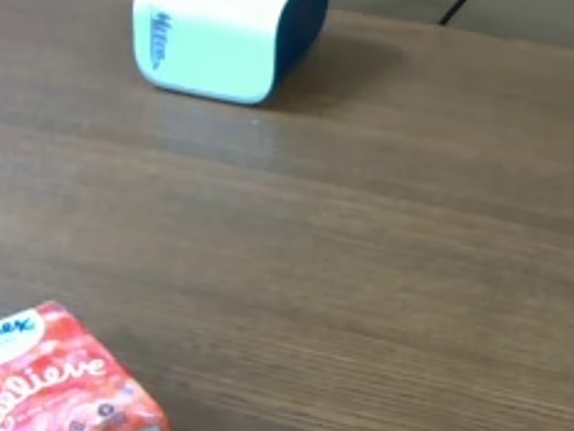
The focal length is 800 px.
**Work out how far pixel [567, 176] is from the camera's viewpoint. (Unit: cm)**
42.2 centimeters

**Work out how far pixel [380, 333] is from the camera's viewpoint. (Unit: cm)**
33.0 centimeters

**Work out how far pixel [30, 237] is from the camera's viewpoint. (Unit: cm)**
39.4 centimeters

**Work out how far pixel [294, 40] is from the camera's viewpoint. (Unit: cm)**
49.6 centimeters

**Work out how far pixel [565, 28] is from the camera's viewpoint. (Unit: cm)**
56.7 centimeters

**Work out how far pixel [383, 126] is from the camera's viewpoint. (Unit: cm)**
47.0 centimeters

